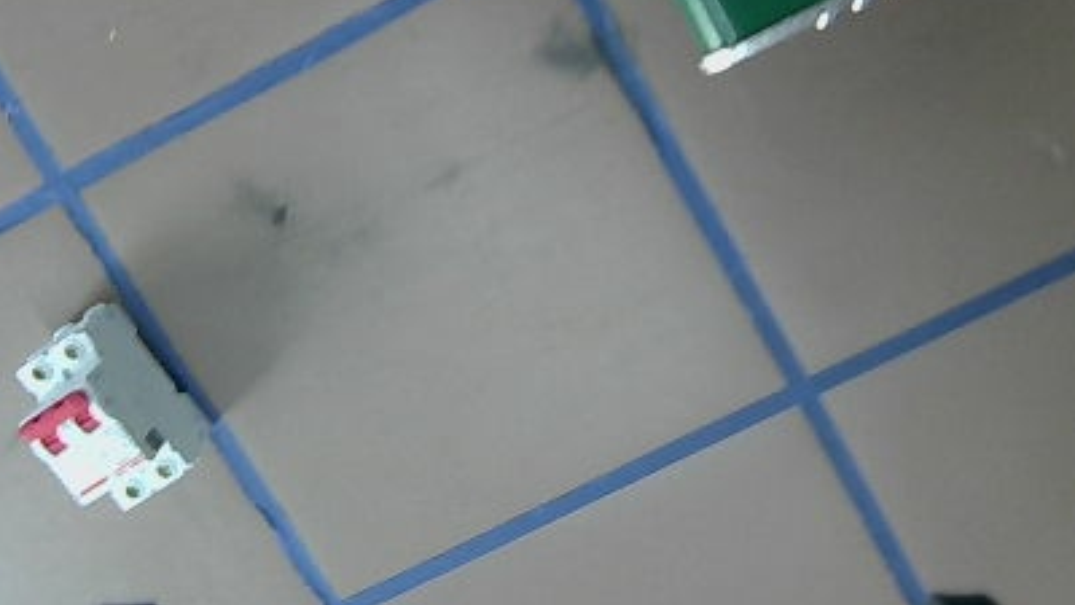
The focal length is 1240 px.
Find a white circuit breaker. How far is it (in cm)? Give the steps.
Location: (114, 426)
Opposite edges: (49, 344), (158, 487)
Apparent size = √((158 - 49)² + (487 - 344)²) = 180 px
Physical size ≈ 7.6 cm
Distance = focal length · physical size / apparent size = 1240 · 7.6 / 180 = 52.4 cm
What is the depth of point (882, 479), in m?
0.56
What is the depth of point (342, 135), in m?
0.54
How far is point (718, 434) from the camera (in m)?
0.56
